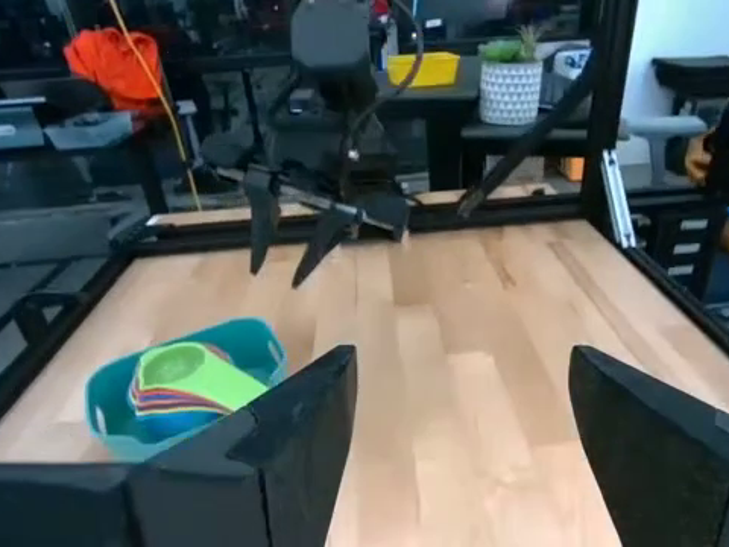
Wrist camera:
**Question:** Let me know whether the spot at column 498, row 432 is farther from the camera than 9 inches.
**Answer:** Yep

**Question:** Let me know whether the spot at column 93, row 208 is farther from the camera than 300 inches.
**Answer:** Nope

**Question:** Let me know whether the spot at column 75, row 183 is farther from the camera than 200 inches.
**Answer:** Nope

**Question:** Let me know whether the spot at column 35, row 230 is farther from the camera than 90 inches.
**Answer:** Yep

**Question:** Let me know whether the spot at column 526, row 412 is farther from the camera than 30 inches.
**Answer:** Nope

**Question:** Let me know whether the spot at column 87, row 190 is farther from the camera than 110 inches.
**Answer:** Yep

